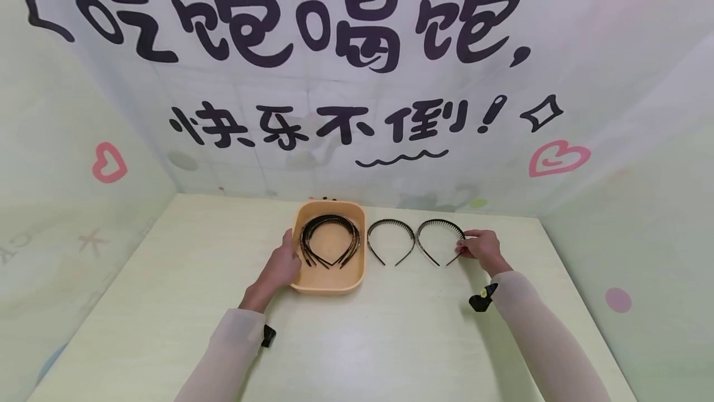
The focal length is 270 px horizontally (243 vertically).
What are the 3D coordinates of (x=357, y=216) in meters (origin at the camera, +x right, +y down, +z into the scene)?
(-0.023, 0.047, 0.648)

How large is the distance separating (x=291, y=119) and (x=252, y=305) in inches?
14.42

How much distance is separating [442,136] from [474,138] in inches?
2.53

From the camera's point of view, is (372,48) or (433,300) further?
(433,300)

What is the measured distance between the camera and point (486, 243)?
1.814ft

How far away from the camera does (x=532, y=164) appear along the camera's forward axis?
596 mm

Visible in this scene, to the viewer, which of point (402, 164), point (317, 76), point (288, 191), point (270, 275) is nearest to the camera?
point (317, 76)

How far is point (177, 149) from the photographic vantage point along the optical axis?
57.9 cm

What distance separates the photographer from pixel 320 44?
0.39 meters

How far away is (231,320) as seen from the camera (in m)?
0.41

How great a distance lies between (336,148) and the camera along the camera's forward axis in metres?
0.56

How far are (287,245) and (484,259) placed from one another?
0.40m

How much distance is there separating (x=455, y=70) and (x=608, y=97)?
281 millimetres

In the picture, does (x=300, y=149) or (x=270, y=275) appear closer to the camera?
(x=270, y=275)

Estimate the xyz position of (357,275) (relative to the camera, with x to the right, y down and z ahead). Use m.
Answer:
(-0.020, 0.185, 0.587)

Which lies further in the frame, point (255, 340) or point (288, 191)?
point (288, 191)

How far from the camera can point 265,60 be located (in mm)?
405

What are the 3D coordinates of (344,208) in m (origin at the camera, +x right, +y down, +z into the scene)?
(-0.056, 0.026, 0.656)

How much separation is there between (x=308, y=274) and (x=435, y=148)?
408mm

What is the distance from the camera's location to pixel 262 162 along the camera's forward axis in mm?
597

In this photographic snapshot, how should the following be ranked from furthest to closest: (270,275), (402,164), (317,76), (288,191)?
(288,191)
(402,164)
(270,275)
(317,76)

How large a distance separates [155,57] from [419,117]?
0.44 meters

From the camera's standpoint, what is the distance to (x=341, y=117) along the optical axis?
1.645 ft
